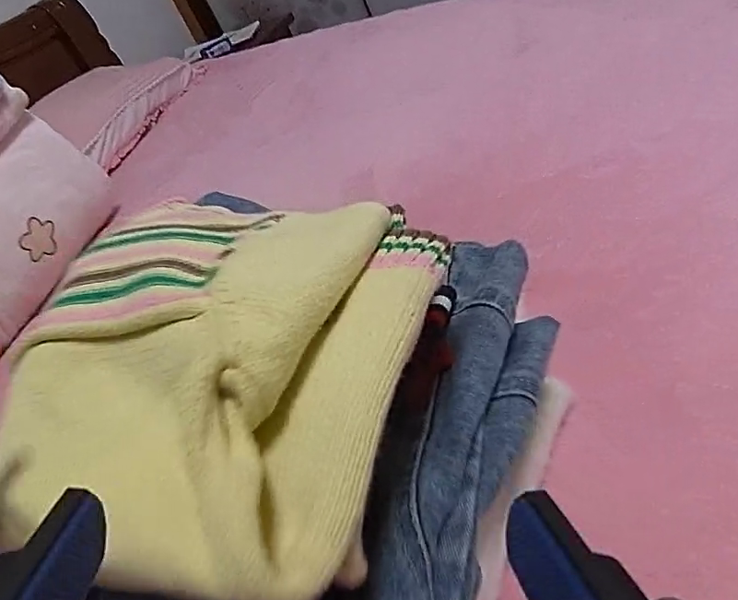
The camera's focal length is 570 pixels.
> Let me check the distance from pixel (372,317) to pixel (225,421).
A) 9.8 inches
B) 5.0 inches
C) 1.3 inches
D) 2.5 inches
D
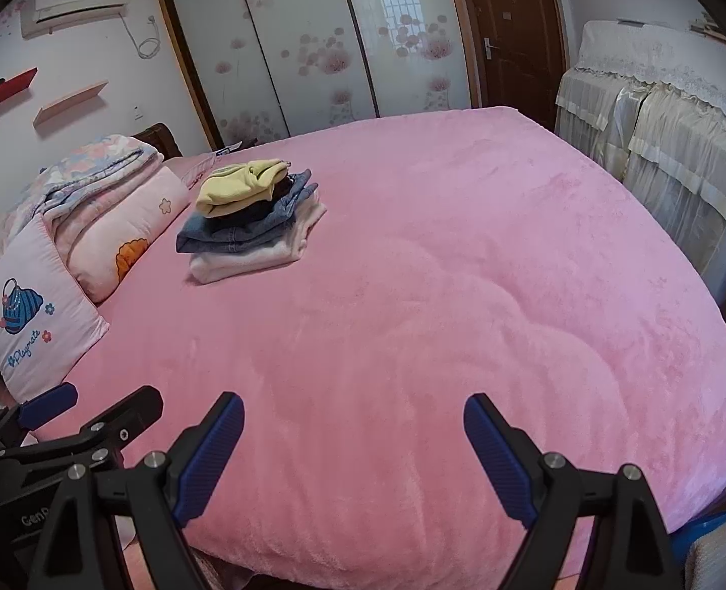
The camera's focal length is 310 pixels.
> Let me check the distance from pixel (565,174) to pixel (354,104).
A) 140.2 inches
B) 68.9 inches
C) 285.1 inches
B
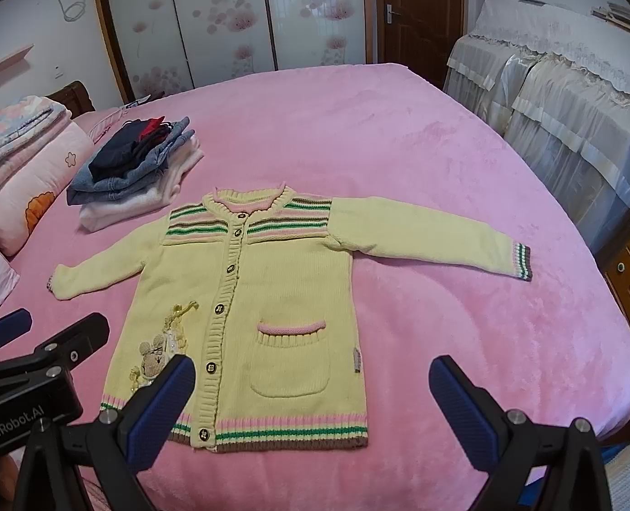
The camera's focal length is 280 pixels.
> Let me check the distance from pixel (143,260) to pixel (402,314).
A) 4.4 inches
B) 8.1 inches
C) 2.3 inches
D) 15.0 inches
D
